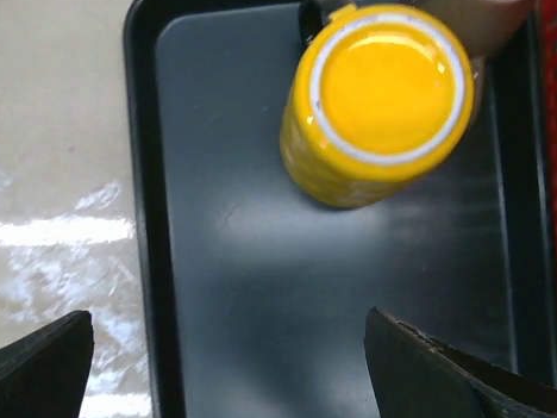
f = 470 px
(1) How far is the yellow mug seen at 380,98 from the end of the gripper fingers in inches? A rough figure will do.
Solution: 5 inches
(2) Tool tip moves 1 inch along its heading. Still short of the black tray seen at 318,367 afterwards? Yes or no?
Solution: yes
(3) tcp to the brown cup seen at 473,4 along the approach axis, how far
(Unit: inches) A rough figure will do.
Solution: 6 inches
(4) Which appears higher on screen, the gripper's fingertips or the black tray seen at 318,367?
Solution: the gripper's fingertips
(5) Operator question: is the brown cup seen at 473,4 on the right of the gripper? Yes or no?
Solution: yes
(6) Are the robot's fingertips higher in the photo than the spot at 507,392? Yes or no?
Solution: yes
